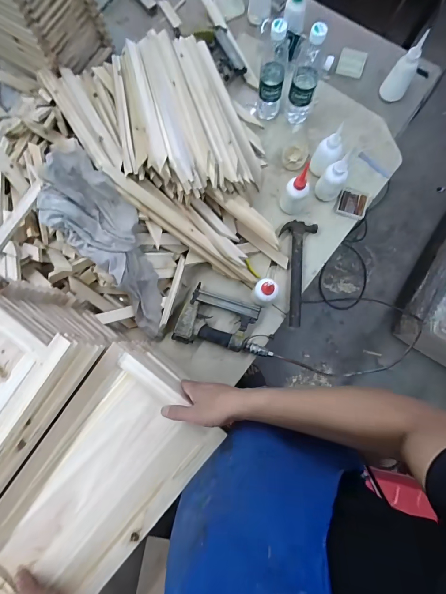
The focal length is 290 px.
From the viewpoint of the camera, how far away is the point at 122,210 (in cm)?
64.4

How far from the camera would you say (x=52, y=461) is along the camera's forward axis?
499mm

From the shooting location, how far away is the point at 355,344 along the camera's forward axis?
134.4 cm

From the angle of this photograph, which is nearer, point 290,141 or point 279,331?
point 290,141

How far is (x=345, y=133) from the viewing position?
78.7 cm

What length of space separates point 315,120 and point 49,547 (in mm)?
1093

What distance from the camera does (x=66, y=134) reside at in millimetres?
652

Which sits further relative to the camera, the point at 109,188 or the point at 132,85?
the point at 132,85

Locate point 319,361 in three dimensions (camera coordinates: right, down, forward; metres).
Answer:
(0.449, 0.302, 1.333)

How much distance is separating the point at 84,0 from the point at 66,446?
3.315ft

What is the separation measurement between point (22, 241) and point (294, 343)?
1.10 m

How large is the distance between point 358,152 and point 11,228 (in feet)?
2.86

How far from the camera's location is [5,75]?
2.680 ft

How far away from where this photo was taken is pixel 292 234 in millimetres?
736

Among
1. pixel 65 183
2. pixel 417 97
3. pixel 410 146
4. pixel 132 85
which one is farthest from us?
pixel 410 146

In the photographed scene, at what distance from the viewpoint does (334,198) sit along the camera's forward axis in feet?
2.46

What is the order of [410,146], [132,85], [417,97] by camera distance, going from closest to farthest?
1. [132,85]
2. [417,97]
3. [410,146]

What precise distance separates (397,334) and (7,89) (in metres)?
1.66

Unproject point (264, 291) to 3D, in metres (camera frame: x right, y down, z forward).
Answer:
(0.090, -0.013, 0.622)

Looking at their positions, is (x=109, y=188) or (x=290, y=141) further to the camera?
(x=290, y=141)

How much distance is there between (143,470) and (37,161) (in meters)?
0.65

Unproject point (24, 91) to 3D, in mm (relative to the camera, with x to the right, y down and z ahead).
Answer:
(-569, -588, 816)

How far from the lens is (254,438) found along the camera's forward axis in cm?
41.0
